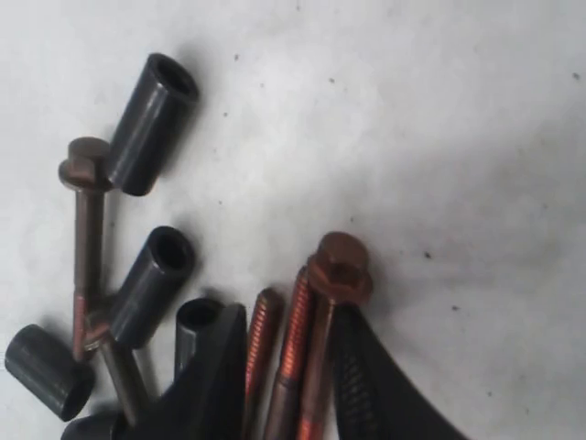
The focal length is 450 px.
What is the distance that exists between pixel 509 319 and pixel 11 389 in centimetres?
19.6

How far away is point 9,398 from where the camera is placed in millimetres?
193

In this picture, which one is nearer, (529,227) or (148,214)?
(529,227)

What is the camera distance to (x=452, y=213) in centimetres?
10.7

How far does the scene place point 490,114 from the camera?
9.9 centimetres

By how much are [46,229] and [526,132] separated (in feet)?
0.51

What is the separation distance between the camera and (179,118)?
0.397 feet

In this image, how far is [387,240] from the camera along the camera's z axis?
11.4 cm

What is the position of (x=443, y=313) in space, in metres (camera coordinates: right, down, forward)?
(0.036, 0.028, 0.114)

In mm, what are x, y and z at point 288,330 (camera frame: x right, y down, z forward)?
(-3, 36, 125)

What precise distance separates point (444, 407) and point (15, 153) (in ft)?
0.53

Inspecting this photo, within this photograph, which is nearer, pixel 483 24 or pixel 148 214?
pixel 483 24

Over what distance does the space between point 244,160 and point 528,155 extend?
6.9 centimetres

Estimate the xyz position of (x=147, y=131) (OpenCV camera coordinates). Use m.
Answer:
(-0.040, -0.018, 0.121)

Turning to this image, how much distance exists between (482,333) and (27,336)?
154mm

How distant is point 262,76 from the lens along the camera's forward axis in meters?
0.12

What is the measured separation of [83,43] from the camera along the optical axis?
0.444 ft

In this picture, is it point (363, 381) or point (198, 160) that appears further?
point (198, 160)

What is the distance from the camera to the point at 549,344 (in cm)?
10.7

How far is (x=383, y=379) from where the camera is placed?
0.09m

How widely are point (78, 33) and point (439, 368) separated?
13.8 cm
